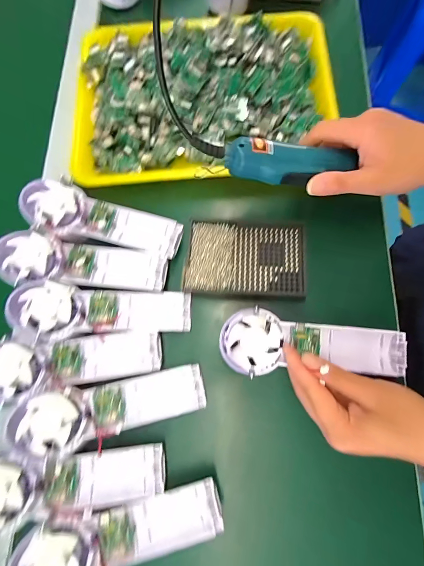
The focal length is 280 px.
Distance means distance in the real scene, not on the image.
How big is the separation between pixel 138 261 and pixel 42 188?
136 mm

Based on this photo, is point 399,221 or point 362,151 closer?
point 362,151

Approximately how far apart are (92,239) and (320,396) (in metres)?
0.29

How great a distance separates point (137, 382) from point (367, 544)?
73.9 cm

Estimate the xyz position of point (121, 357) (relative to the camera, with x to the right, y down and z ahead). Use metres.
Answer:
(-0.092, 0.077, 0.291)

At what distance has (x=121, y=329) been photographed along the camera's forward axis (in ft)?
0.99

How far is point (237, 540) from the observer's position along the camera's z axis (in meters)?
0.59

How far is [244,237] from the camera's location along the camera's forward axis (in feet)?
1.10

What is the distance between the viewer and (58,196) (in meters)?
0.33

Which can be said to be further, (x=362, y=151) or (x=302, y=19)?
(x=302, y=19)

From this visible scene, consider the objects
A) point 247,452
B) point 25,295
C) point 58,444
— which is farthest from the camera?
point 247,452

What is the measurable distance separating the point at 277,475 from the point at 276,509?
3.36 inches

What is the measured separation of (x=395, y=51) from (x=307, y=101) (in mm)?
1023

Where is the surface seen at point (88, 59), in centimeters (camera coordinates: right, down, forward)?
(-16.5, -30.0, 39.9)

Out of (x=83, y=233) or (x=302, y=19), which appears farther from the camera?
(x=302, y=19)

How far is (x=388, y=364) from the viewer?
264 millimetres

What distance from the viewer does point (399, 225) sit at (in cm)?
47.2

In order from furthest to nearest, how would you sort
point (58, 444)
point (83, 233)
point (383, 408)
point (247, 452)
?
point (247, 452) > point (83, 233) > point (58, 444) > point (383, 408)

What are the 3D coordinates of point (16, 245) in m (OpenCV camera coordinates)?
(-0.210, -0.040, 0.314)

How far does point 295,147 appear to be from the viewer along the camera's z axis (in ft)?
0.94

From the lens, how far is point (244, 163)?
276 mm

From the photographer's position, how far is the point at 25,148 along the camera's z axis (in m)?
0.93

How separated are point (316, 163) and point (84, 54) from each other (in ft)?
1.14
